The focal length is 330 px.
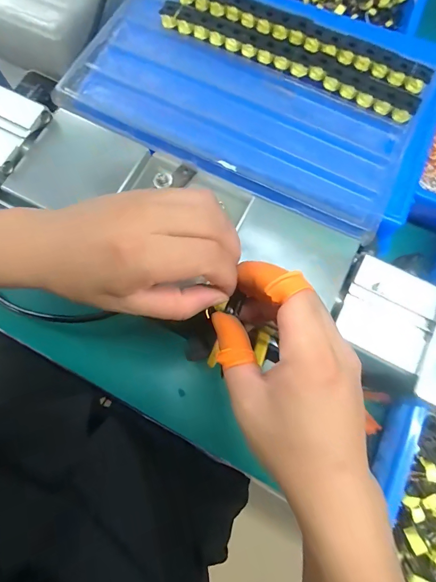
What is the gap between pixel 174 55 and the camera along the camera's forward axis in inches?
13.16

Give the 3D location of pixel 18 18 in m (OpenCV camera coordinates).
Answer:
(-0.252, -0.343, 0.387)

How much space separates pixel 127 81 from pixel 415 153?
28.8 cm

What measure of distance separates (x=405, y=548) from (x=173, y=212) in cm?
36.9

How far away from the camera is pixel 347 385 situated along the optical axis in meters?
0.175

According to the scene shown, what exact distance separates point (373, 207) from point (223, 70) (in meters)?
0.203

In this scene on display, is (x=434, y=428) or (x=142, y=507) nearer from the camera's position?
(x=142, y=507)

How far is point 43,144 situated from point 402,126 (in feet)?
1.106

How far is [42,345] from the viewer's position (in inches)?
14.79

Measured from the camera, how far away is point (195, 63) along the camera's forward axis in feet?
1.108

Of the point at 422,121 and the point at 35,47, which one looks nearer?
the point at 422,121

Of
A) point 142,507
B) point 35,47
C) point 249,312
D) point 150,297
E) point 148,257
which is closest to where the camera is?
point 148,257

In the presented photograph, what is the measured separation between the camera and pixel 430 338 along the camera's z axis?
0.257 metres

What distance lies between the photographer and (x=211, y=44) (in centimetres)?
33.2

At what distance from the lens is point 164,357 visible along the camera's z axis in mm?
383

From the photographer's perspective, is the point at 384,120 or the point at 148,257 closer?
the point at 148,257

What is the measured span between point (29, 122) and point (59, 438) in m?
0.289

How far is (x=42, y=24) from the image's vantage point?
38.5cm

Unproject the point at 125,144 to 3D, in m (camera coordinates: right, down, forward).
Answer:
(-0.088, -0.137, 0.299)

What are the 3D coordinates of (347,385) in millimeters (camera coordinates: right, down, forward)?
(63, 47, 174)

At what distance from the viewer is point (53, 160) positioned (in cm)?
29.3

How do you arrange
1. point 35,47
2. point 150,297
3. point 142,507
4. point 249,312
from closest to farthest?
point 150,297 → point 249,312 → point 142,507 → point 35,47

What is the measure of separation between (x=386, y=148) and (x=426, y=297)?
152mm
